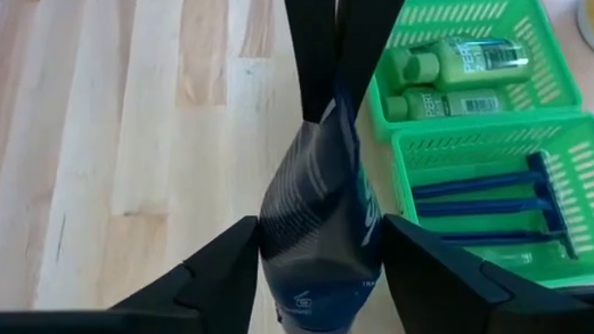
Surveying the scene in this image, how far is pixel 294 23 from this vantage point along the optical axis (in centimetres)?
7.4

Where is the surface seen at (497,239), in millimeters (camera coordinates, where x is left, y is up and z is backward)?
(-150, -54, -277)

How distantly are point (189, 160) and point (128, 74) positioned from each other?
0.329ft

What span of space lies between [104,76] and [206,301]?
12.59 inches

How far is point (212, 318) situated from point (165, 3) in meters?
0.359

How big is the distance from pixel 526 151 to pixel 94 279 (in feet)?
1.141

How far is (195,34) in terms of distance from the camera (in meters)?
0.341

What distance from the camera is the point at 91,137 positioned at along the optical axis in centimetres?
30.2

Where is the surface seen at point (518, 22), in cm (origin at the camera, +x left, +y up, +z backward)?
(-18.5, 12.1, -31.2)

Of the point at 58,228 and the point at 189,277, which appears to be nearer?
the point at 189,277

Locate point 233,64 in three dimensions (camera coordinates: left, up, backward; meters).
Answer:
(0.057, 0.092, -0.332)

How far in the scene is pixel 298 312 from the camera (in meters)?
0.104

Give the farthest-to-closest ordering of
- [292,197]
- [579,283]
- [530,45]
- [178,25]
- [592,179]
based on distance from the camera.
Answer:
1. [178,25]
2. [530,45]
3. [592,179]
4. [579,283]
5. [292,197]

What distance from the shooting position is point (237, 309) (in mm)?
79

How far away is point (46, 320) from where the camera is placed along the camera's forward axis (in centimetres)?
3.4

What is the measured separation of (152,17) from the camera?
0.345 m

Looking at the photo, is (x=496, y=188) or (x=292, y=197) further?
(x=496, y=188)

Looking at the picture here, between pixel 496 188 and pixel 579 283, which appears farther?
pixel 496 188

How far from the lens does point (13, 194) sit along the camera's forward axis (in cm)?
28.3

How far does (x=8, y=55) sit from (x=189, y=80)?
6.49 inches

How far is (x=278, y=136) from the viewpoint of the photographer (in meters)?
0.311

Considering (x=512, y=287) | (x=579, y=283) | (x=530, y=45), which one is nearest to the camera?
(x=512, y=287)

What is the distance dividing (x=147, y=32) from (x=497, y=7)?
30.7cm
